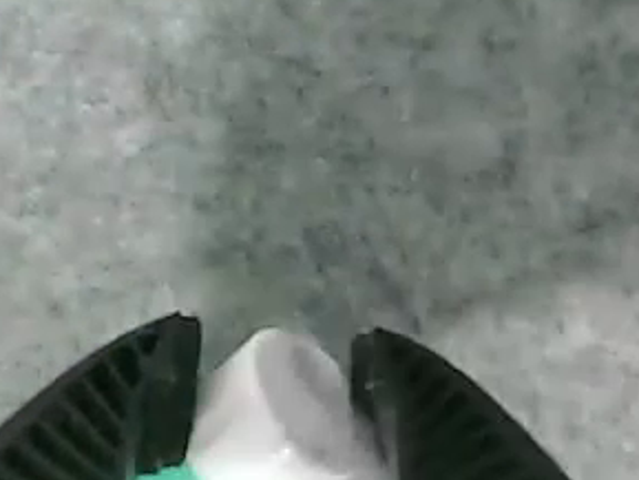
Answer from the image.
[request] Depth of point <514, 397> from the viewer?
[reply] 5.3 in
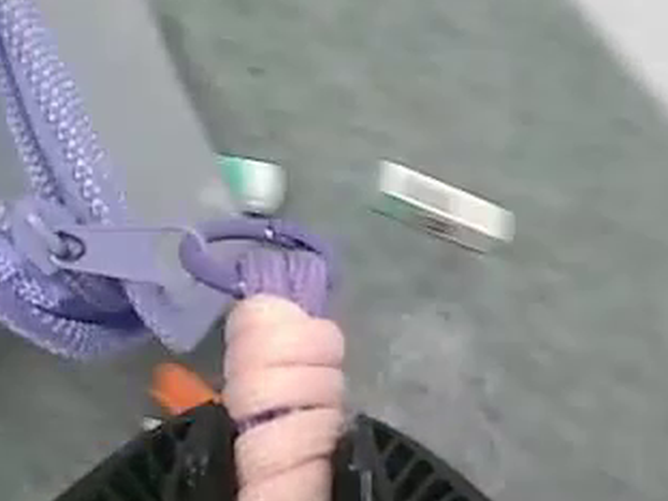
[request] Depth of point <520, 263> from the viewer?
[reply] 16.9 in
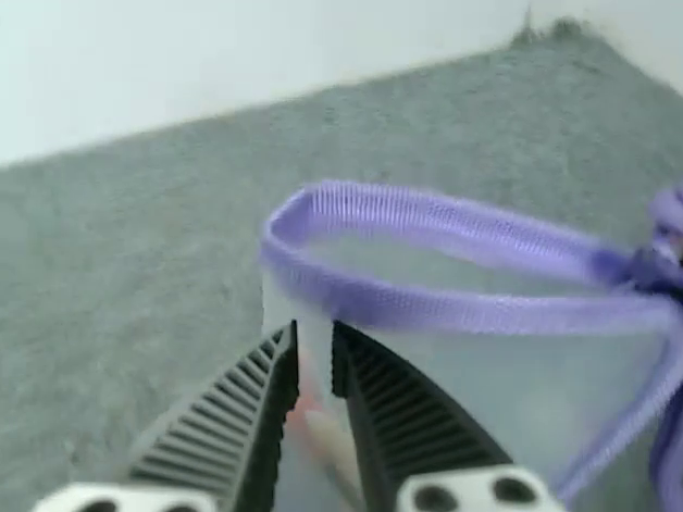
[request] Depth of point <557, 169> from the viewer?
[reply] 19.1 in
